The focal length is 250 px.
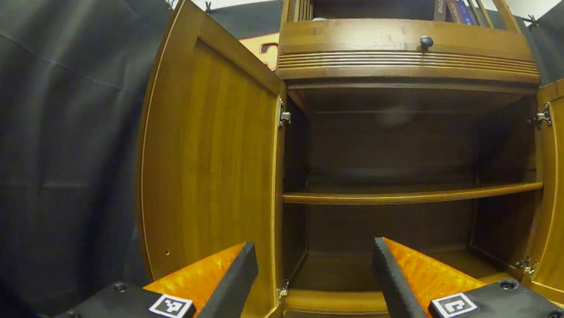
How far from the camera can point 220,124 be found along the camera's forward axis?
277 mm

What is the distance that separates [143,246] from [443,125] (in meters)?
0.829

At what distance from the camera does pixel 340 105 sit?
63.8cm

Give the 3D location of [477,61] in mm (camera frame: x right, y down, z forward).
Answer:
(382, -209, 339)

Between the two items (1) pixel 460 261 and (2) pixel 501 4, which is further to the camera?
(1) pixel 460 261

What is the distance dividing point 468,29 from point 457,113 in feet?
1.235

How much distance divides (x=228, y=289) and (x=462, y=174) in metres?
0.814

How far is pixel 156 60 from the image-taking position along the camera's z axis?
0.581 ft

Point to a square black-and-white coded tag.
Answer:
[170, 306]

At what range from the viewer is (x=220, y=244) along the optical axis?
279mm

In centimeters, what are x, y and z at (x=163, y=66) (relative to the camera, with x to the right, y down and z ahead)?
(-10.3, -8.4, 17.9)

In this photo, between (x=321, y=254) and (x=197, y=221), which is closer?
(x=197, y=221)

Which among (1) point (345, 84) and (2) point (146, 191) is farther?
(1) point (345, 84)

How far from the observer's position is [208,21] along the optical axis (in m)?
0.221

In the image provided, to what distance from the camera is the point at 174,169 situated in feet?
0.683

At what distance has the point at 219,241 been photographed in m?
0.278

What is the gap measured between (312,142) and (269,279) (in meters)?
0.489

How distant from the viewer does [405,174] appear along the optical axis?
706 millimetres
